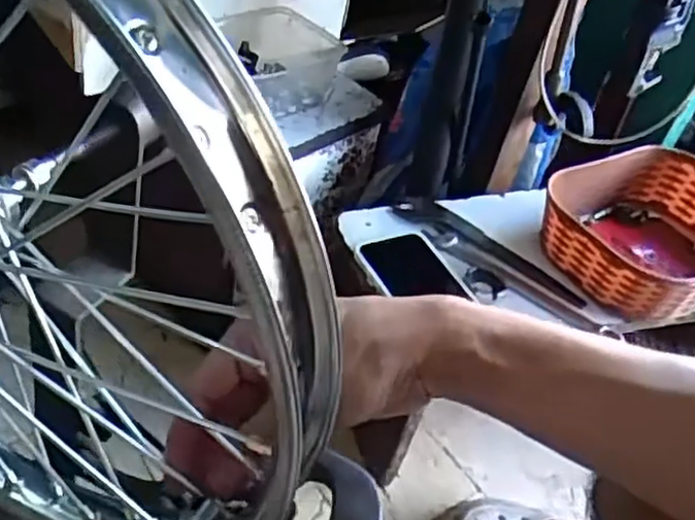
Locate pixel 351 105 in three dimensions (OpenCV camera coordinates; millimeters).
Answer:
(3, -179, 822)

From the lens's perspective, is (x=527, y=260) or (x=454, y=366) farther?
(x=527, y=260)

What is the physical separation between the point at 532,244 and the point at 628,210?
131 millimetres

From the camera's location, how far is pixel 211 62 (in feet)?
0.721

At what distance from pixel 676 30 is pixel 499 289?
324mm

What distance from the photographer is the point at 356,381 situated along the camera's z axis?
0.325 metres

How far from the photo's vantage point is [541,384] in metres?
0.333

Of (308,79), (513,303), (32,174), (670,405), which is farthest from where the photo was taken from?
(308,79)

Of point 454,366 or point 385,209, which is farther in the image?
point 385,209

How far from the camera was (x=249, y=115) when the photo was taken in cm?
22.8

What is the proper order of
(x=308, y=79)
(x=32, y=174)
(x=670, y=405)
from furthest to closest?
(x=308, y=79)
(x=32, y=174)
(x=670, y=405)

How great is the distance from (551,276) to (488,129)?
0.530ft

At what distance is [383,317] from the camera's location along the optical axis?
334 millimetres

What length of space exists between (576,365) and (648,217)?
1.817 ft

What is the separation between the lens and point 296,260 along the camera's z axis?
10.08 inches

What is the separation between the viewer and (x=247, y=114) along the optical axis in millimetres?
227

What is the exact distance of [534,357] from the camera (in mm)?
335

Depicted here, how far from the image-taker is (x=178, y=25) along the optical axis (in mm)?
214

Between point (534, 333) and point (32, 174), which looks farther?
point (32, 174)

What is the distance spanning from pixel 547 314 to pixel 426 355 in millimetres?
409

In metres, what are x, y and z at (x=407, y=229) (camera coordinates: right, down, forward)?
(0.058, -0.034, 0.750)

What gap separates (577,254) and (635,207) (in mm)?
155

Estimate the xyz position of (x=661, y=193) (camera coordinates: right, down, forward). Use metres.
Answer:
(0.335, -0.078, 0.839)
